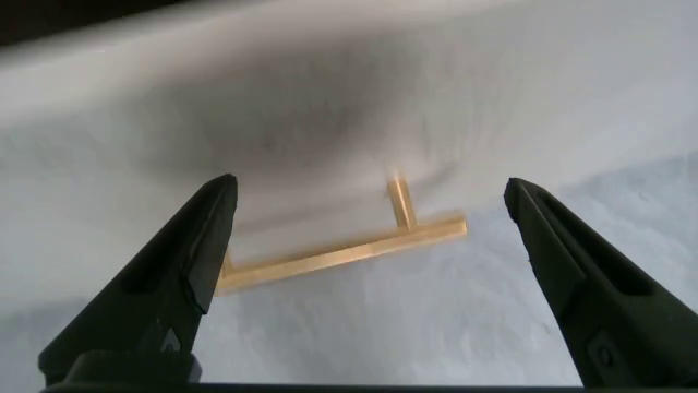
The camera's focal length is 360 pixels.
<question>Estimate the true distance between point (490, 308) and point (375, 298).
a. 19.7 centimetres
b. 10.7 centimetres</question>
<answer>a</answer>
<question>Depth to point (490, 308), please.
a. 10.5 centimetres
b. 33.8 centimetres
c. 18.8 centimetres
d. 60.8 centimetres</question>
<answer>d</answer>
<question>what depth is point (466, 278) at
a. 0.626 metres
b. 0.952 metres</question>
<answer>a</answer>
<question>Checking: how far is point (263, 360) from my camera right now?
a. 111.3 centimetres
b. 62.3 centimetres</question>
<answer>b</answer>
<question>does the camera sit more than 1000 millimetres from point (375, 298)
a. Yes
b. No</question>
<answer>b</answer>
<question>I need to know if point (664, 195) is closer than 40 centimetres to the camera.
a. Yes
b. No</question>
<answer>b</answer>
